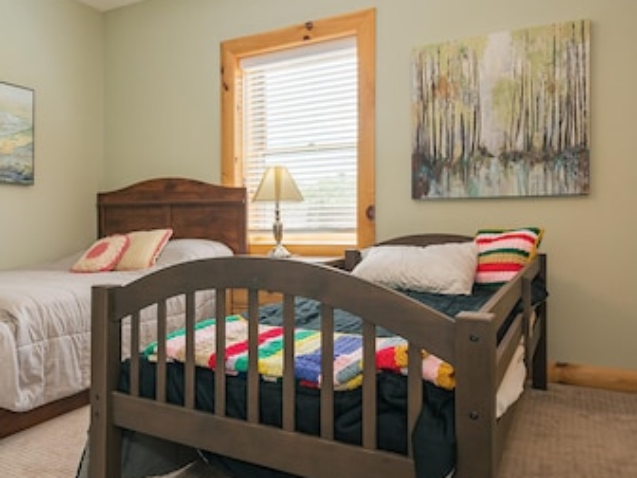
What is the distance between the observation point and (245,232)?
3.85 m

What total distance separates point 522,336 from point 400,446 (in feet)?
3.45

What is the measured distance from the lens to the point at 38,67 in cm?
386

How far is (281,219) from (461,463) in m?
2.71

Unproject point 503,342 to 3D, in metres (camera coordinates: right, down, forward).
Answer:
(0.53, 0.30, 1.77)

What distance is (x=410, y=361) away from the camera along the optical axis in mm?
1325

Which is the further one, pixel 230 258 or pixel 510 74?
pixel 510 74

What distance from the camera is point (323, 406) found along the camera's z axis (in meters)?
1.41

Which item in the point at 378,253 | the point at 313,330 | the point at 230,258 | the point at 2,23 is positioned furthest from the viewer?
the point at 2,23

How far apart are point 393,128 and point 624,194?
122cm

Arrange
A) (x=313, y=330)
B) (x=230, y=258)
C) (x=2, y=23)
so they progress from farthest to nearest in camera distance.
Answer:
(x=2, y=23)
(x=313, y=330)
(x=230, y=258)

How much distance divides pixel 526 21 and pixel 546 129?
586 millimetres

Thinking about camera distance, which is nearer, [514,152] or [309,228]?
[514,152]

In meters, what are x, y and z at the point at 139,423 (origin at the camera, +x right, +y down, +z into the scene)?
(-0.51, 0.52, 1.63)

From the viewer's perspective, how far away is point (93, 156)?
437 cm

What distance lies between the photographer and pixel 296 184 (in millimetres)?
3743

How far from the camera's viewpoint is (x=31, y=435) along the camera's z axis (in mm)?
2304

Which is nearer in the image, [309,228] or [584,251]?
[584,251]

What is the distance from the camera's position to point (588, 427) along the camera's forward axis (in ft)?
8.41

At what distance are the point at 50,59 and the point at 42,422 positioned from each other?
2.69 meters

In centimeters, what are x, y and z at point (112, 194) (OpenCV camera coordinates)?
(-158, -34, 430)

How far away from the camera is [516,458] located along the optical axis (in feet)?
7.36

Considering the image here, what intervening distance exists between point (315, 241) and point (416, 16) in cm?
147
